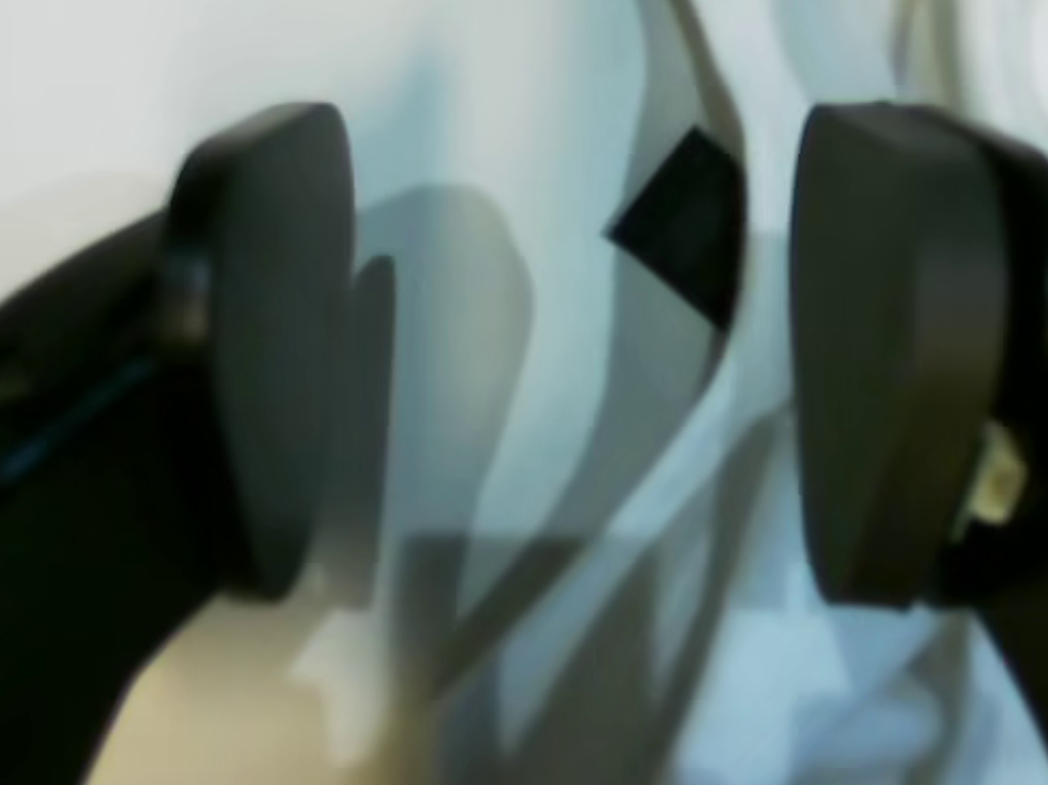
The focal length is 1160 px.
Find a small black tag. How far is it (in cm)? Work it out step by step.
Position in the image: (684, 220)
Opposite edges: (664, 281), (743, 183)
Apparent span = sqrt((743 - 664)^2 + (281 - 183)^2) = 126 px
Actual span ≈ 1.9 cm
Distance = focal length * actual span / apparent span = 1160 * 1.9 / 126 = 17.5 cm
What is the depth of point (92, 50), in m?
0.151
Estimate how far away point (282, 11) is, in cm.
15.7
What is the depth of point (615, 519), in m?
0.163
